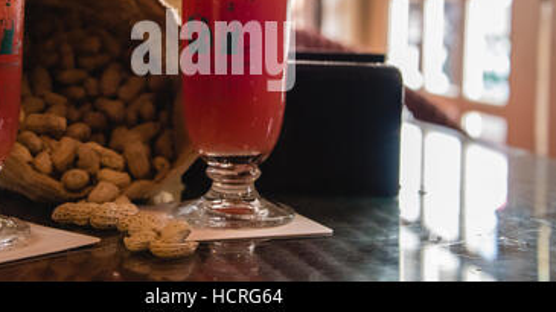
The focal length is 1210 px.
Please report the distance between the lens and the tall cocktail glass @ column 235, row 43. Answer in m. 0.687
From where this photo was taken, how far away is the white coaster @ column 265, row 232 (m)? 0.648
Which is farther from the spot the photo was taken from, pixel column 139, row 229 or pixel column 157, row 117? pixel column 157, row 117
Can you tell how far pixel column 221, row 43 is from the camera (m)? 0.689
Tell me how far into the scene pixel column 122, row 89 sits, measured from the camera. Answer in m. 0.750
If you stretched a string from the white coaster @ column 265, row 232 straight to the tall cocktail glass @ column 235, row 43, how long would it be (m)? 0.111
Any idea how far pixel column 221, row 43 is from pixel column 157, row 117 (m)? 0.089
